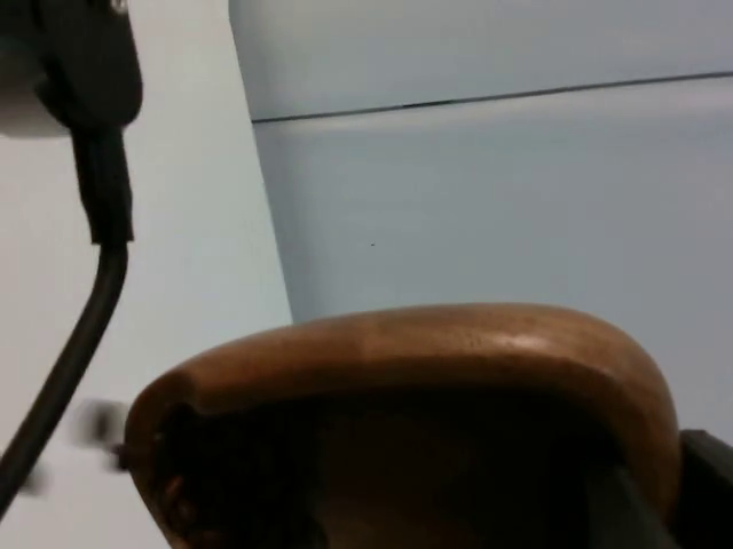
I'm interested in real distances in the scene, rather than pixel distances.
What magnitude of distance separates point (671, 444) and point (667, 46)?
1.267 feet

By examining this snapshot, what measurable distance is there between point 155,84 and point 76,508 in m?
0.278

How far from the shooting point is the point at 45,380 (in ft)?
1.325

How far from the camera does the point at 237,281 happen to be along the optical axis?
0.558 m

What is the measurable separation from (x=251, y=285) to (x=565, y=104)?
0.278 m

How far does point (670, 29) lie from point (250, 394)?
1.346 ft

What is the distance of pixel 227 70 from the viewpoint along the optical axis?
536 mm

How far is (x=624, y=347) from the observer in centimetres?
11.1

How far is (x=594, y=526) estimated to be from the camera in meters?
0.087

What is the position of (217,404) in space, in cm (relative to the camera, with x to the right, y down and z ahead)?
(-2.3, 1.7, 10.9)

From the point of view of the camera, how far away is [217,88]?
526mm

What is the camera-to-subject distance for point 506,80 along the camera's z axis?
475 mm

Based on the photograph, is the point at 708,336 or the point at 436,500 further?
the point at 708,336

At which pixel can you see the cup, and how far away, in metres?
(424, 366), 0.109 metres

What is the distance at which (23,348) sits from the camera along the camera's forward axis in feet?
1.290

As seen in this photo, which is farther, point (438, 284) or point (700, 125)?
point (438, 284)

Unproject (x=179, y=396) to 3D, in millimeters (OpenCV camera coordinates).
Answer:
(-30, 17, 115)

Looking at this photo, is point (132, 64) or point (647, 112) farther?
point (647, 112)
